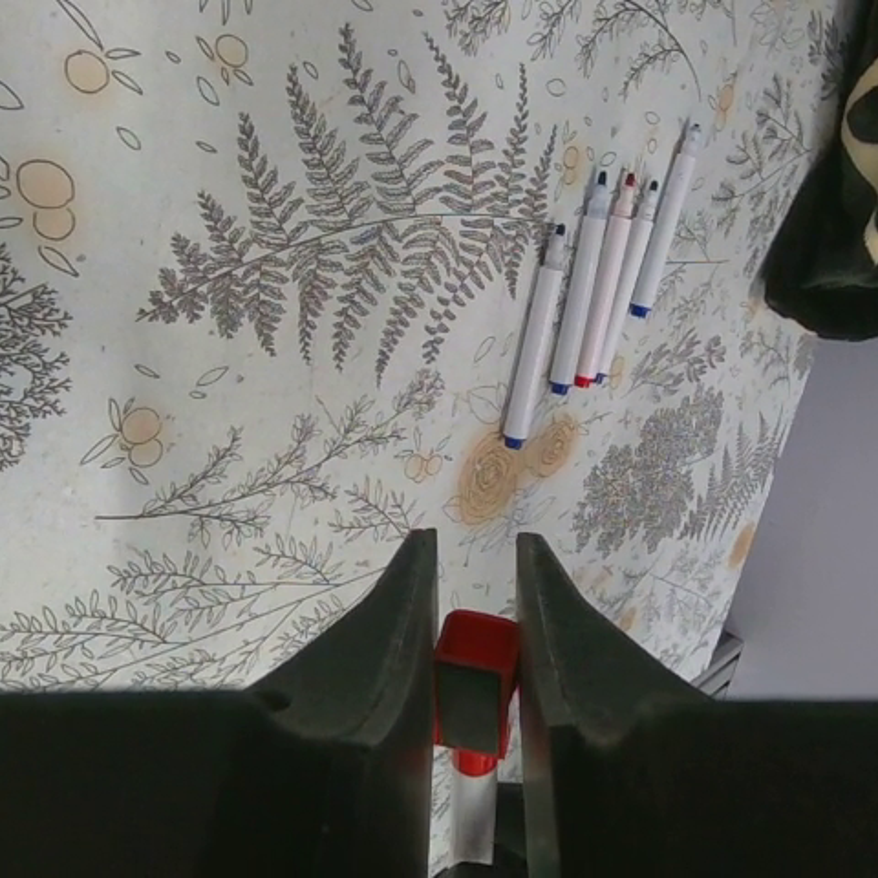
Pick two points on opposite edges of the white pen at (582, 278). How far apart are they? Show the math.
Physical size ~ 8.8 cm
Edges: (559, 394), (604, 172)
Size in the image = sqrt((604 - 559)**2 + (394 - 172)**2) = 227 px
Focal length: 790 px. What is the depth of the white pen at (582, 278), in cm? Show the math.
Distance = focal length * physical size / size in the image = 790 * 8.8 / 227 = 30.6 cm
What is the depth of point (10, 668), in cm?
19.0
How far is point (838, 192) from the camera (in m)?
0.464
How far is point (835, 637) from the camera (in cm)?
68.3
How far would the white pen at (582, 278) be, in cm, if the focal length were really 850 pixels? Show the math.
Distance = focal length * physical size / size in the image = 850 * 8.8 / 227 = 33.0 cm
